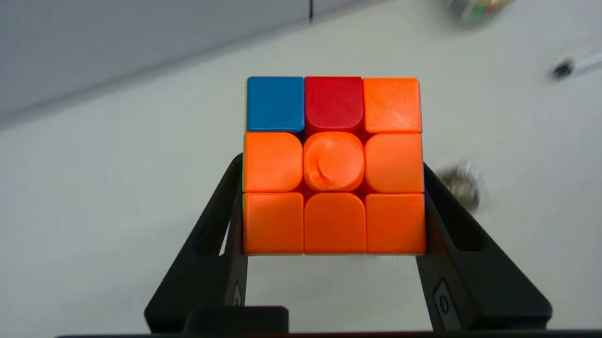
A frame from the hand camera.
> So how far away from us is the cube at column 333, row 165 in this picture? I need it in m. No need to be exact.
Approx. 0.10 m
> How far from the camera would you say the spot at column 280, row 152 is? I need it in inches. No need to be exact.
Approx. 4 in
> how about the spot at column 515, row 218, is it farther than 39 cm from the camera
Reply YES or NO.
NO
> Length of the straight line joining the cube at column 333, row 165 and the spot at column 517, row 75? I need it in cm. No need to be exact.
Approx. 31 cm
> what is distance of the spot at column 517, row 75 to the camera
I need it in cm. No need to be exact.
Approx. 31 cm
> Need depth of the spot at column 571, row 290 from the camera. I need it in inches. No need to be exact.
Approx. 11 in
